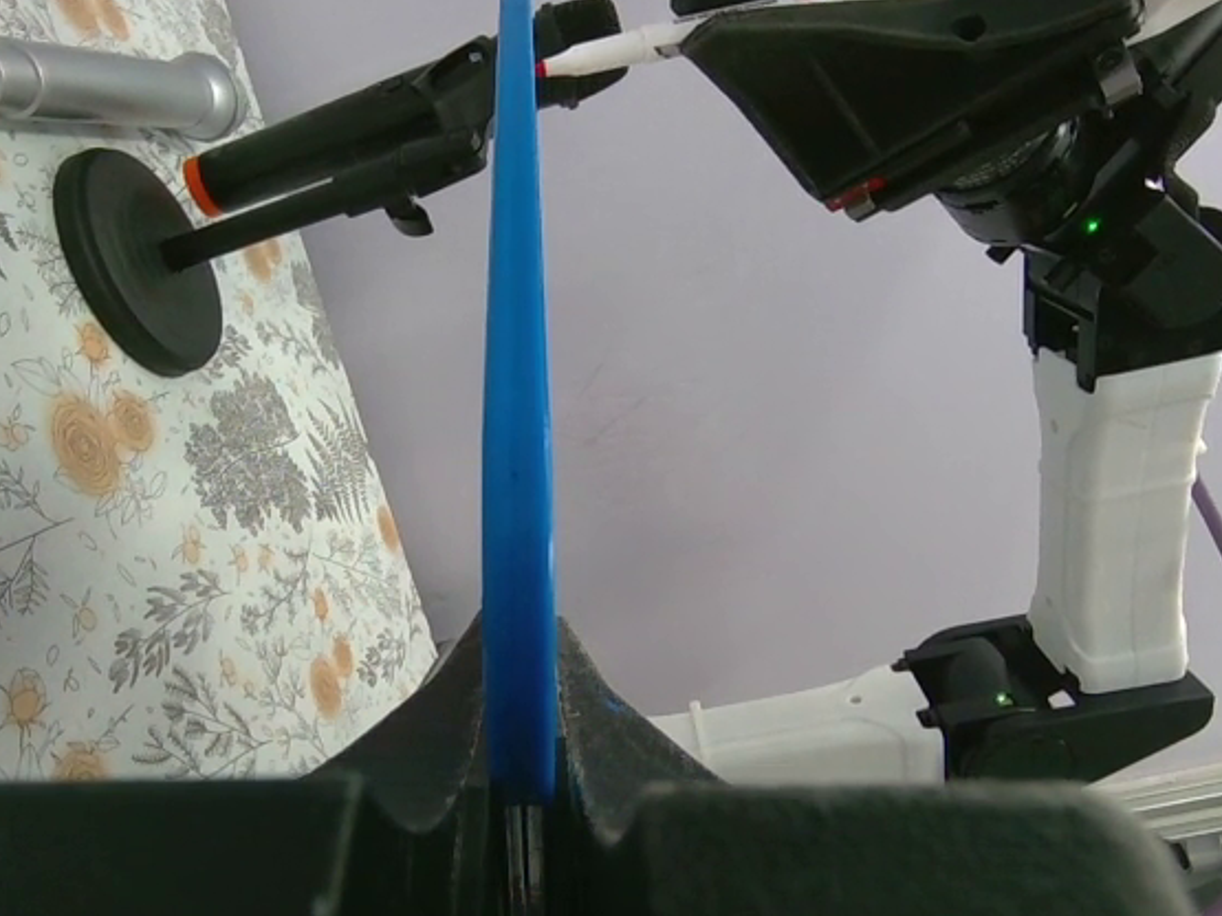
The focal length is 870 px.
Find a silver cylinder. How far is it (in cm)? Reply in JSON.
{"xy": [12, 78], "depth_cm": 34.5}
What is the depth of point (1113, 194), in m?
0.334
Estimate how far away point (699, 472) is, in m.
0.771
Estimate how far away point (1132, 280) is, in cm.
34.0
